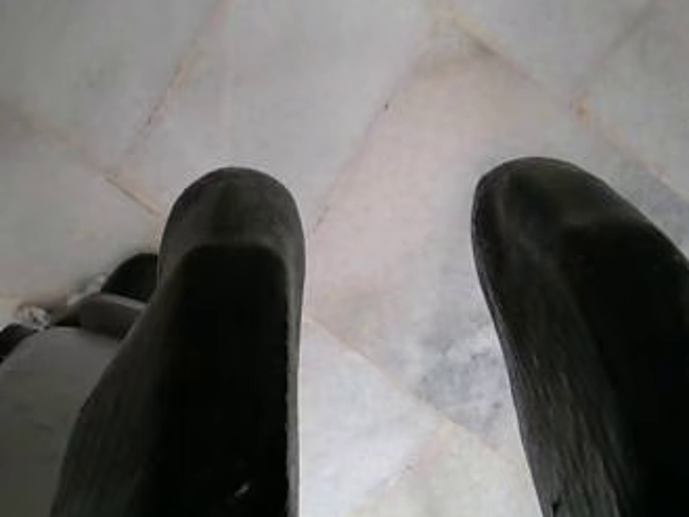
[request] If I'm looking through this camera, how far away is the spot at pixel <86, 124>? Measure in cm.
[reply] about 60.0 centimetres
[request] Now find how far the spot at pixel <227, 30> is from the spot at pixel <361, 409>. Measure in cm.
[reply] about 30.2 centimetres
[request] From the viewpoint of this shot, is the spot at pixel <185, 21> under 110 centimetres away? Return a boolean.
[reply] true
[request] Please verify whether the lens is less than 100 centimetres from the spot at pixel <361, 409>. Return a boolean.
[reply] true
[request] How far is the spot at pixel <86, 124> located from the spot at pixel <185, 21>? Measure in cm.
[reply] about 10.6 centimetres
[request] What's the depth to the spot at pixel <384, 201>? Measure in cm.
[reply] about 64.2 centimetres
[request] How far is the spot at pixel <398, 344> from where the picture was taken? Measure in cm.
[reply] about 65.4 centimetres
